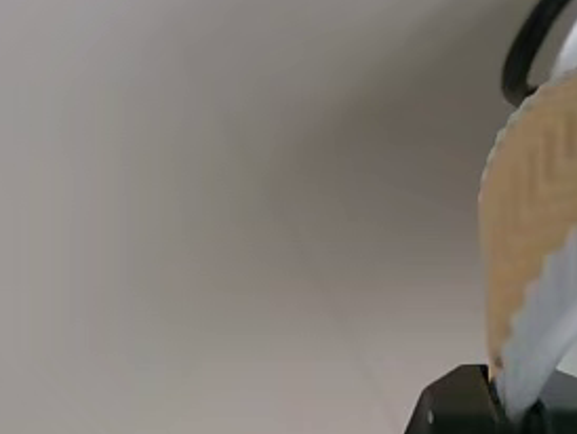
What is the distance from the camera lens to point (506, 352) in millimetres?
77

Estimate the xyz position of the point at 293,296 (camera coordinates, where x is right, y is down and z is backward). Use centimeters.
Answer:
(0.3, 3.6, -38.3)

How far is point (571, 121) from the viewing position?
113 mm

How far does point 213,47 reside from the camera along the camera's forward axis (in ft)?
1.281

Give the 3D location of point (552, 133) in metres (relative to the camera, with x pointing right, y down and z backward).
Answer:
(0.037, -0.012, -0.115)

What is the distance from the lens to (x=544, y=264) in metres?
0.079

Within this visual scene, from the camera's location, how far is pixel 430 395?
0.078 m

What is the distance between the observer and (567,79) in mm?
144

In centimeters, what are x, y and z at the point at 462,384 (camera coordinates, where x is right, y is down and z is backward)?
(1.7, 1.7, -8.1)

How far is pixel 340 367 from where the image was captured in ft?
1.221

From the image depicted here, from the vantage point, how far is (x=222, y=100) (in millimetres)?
391

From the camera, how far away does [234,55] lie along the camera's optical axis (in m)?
0.385
